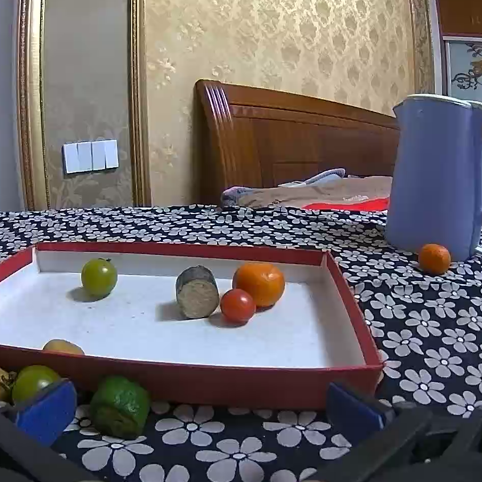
Tell me the width of the small red tomato at pixel (236, 303) in the real world. Measure in mm. Roughly is fine. Don't use digits. -> Twenty-eight millimetres
Please report the distance between the lens and the small orange at pixel (261, 280). Measure in mm. Roughly is fine. Don't use digits. -> Three hundred eight millimetres
Give your best guess for how wide the green tomato at pixel (100, 276) is. Measure in mm. Roughly is fine. Don't use digits. -> Thirty-three millimetres
